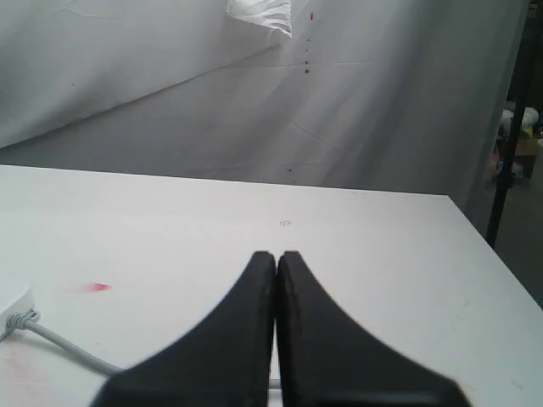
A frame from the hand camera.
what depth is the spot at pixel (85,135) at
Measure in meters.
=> Maybe 1.035 meters.
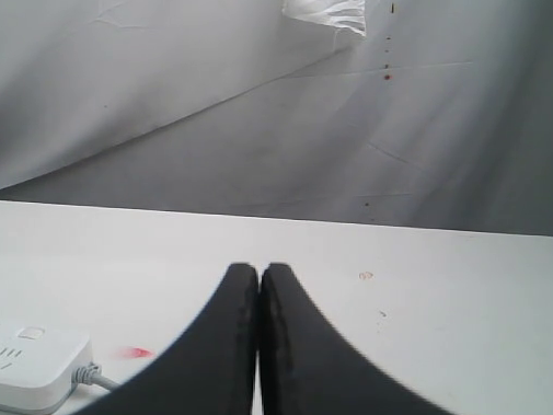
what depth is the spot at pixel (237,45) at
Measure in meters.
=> Maybe 0.995 meters.
